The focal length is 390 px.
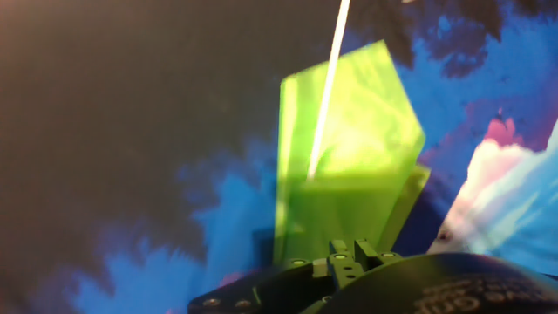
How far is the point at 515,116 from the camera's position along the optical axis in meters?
0.410

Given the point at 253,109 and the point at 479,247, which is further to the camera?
the point at 479,247

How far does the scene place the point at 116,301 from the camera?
14.32 inches

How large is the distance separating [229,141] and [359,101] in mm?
132

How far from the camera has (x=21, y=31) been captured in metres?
0.340

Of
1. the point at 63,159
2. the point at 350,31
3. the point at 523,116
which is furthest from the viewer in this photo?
the point at 523,116

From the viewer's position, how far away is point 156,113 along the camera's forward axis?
0.359 meters

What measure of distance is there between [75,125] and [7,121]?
0.056 metres

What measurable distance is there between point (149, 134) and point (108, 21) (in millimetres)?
105

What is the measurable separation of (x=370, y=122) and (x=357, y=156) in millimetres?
36

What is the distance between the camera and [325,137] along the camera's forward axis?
0.383 metres

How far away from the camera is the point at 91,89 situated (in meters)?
0.350

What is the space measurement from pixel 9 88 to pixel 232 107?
0.192 meters

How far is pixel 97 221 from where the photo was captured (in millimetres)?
357

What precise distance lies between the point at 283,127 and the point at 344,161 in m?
0.069

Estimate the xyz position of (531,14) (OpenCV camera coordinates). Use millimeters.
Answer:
(255, -149, 407)

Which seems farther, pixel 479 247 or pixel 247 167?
pixel 479 247

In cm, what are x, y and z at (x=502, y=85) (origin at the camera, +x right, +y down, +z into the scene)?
(22.4, -7.5, 40.7)

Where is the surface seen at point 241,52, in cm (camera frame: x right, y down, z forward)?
(-4.0, -9.9, 36.7)

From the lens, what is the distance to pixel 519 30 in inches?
16.00

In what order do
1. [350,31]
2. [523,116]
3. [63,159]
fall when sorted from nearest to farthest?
1. [63,159]
2. [350,31]
3. [523,116]

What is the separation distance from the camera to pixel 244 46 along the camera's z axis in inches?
14.47
